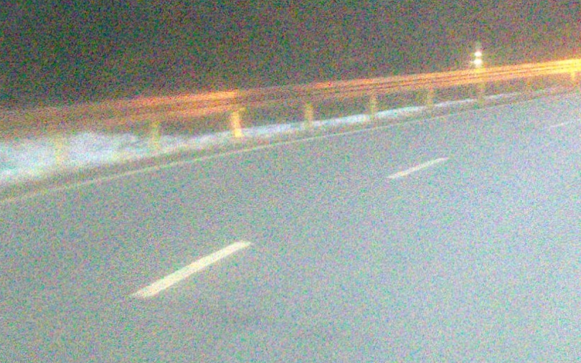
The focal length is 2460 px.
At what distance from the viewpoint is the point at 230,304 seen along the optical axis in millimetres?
14722

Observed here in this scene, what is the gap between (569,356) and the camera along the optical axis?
12338mm

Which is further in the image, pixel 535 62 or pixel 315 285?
pixel 535 62

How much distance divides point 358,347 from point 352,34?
46156mm

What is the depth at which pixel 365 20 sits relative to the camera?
65415 millimetres

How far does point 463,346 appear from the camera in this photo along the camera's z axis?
1260cm

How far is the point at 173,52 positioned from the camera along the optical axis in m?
45.5

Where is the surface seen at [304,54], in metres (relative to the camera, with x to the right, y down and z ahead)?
(0.30, -2.78, 53.90)

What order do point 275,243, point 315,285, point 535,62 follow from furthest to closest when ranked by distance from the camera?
point 535,62 > point 275,243 > point 315,285

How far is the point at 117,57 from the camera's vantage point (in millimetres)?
47559

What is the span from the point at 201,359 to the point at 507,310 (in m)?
2.84

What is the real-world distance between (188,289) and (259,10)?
115 ft

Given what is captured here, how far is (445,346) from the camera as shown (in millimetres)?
12661

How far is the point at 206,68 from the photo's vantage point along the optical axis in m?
51.0

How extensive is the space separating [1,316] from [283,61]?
3680 centimetres

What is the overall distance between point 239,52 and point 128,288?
3427 centimetres

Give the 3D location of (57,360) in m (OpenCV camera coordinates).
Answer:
(-1.16, 0.89, 12.35)

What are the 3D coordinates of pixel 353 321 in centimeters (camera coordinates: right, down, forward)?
(36, 79, 1410)

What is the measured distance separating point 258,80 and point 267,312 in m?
36.6

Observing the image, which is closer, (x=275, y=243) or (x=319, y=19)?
(x=275, y=243)

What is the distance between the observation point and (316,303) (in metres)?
14.7

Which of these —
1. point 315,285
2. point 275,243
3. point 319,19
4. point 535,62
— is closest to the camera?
point 315,285
